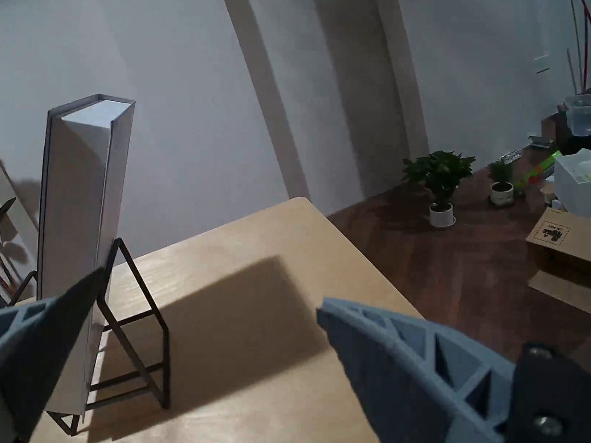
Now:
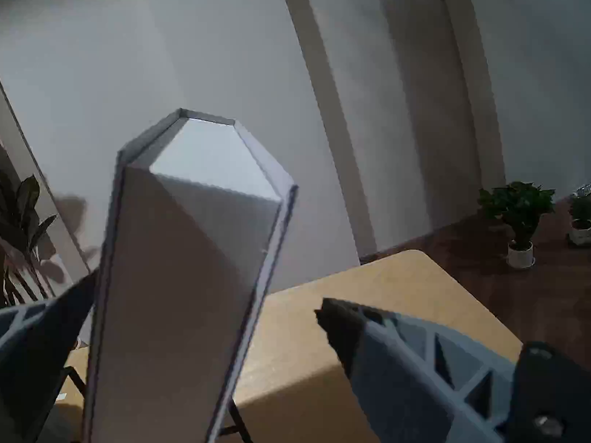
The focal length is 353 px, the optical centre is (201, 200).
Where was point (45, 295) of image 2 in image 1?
[10, 276]
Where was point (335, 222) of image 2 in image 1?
[274, 193]
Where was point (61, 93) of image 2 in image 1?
[14, 81]
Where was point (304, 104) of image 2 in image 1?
[241, 86]
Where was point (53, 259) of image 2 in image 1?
[15, 240]
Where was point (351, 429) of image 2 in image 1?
[231, 309]
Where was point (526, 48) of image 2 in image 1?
[447, 28]
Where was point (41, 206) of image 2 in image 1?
[0, 190]
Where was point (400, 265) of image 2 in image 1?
[286, 207]
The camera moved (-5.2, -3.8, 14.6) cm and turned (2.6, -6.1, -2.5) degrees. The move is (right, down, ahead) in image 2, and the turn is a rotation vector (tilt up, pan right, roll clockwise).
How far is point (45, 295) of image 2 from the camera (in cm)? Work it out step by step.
Match in image 1: (10, 276)
Lens distortion: too large to triangulate
Estimated depth ≈ 161.6 cm
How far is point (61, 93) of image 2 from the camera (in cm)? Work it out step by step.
Match in image 1: (14, 81)
Lens distortion: too large to triangulate
Estimated depth ≈ 157.8 cm
